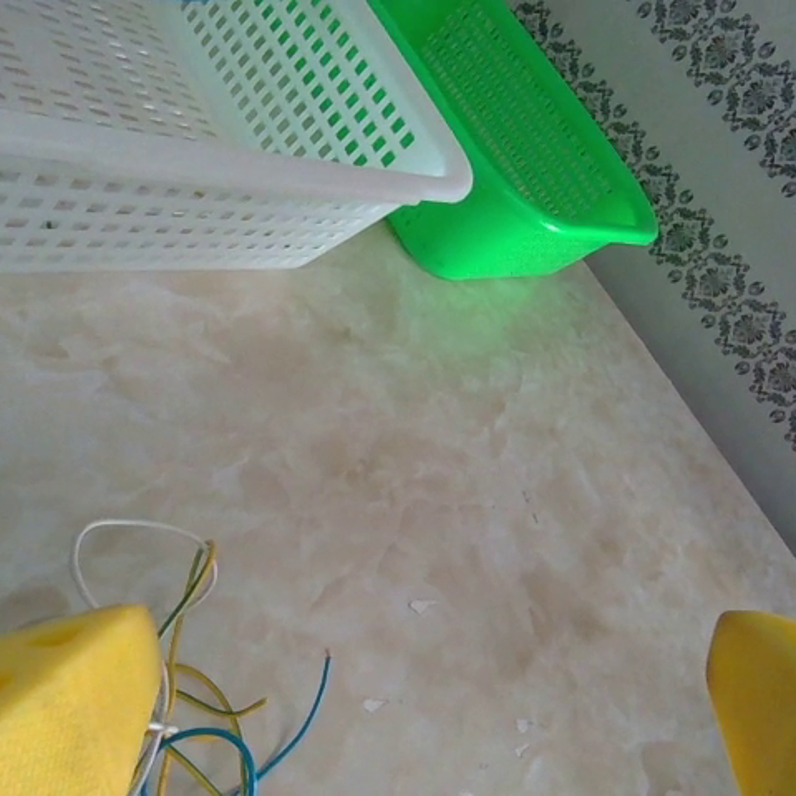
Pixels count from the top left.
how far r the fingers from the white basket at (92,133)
Roughly 161 millimetres
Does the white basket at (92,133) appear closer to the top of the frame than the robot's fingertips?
Yes
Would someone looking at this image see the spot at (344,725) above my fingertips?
No
